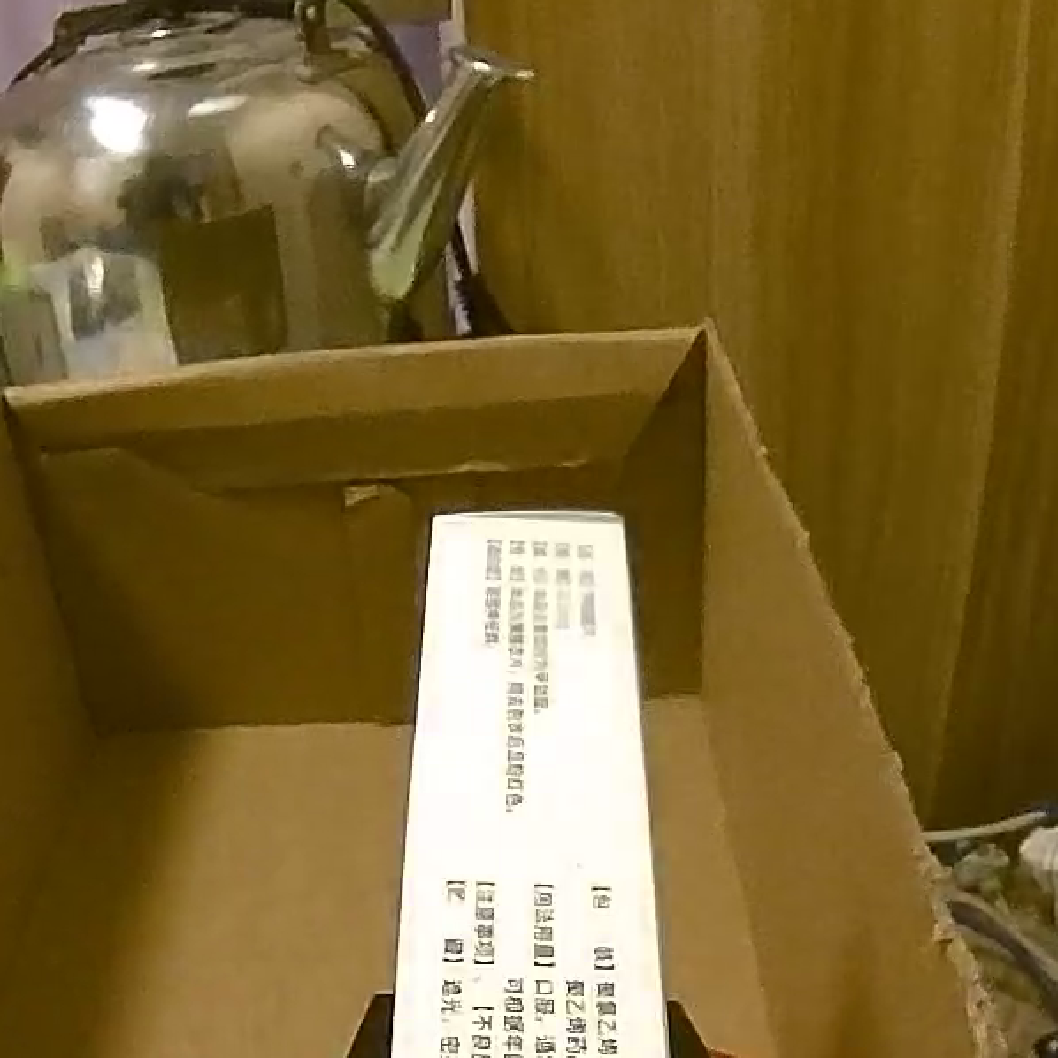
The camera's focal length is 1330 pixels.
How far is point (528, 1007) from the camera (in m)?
0.11
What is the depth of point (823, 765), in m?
0.24
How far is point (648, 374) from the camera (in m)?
0.36
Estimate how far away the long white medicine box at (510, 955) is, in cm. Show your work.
Real size ≈ 2.2 cm
Opposite edges: (395, 955), (662, 955)
Apparent size = 662 − 395 = 267 px
Distance from the camera = focal length × real size / apparent size = 1330 × 2.2 / 267 = 11.0 cm
